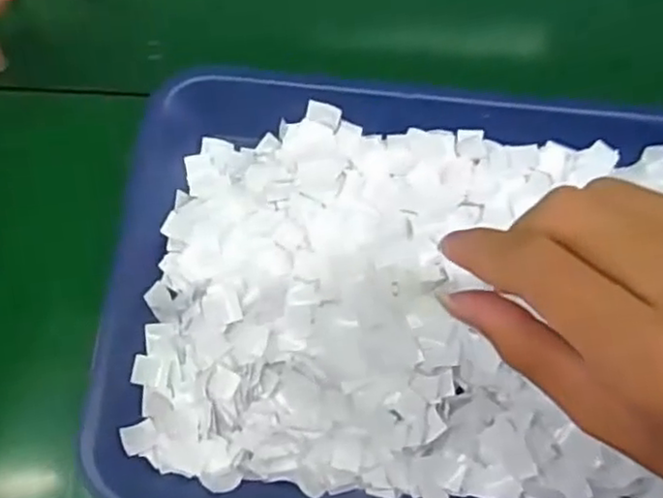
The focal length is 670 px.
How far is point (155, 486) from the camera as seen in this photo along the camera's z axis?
0.33m

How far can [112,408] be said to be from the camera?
0.34m

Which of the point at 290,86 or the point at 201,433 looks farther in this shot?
the point at 290,86

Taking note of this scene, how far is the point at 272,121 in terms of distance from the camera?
0.41 meters

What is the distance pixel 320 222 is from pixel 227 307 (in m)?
0.07

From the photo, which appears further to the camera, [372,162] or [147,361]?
[372,162]

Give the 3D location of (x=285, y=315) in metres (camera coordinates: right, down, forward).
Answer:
(-0.026, 0.037, 0.371)

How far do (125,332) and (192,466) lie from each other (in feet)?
0.26

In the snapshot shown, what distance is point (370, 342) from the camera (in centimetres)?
37.3

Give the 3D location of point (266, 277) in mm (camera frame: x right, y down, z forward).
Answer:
(-37, 17, 378)

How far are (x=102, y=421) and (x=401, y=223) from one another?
0.639 ft

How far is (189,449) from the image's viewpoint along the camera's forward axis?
1.140 feet

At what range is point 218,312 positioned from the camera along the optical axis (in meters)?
0.36

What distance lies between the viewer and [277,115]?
1.333 ft

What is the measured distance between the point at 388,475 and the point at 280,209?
158 mm

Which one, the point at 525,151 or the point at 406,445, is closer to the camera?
the point at 406,445

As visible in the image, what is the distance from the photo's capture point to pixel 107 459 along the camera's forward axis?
33.5cm

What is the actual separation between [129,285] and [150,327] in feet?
0.09

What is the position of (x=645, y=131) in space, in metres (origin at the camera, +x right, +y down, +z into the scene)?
(0.183, -0.068, 0.393)

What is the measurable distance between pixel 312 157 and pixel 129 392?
16.8cm

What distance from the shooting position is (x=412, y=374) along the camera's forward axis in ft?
1.20
